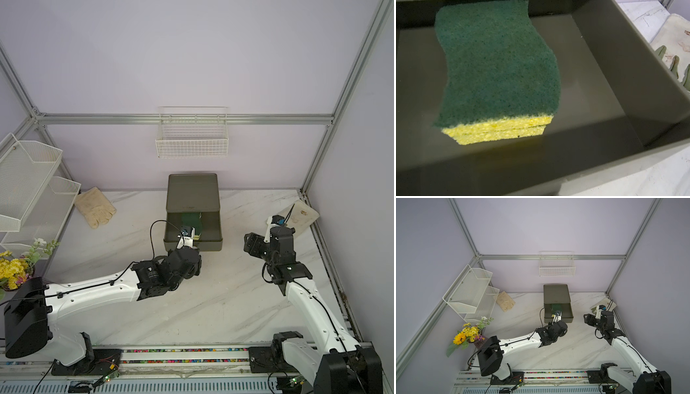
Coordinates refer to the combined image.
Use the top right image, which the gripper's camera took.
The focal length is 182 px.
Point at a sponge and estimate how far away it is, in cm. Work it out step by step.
Pixel: (498, 68)
Endpoints: (447, 75), (557, 64)
Size in pixels = √((557 - 447)² + (75 - 64)²) = 111 px
Real size ≈ 6.4 cm
Distance = focal length × real size / size in pixels = 182 × 6.4 / 111 = 10.5 cm
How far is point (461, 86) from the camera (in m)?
0.101
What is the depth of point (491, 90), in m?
0.103
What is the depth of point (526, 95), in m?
0.103
